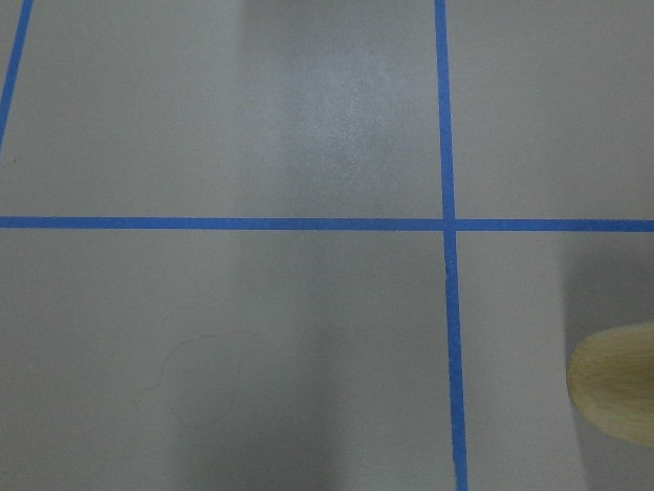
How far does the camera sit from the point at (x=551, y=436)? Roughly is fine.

0.35 metres.

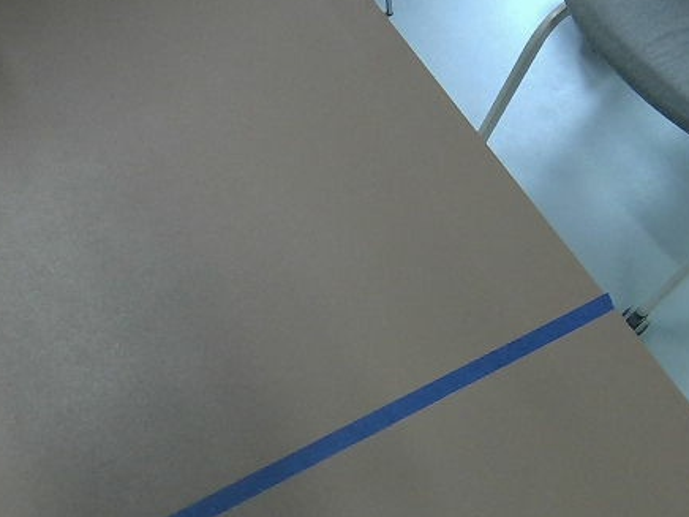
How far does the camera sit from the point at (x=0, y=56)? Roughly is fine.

0.47 metres.

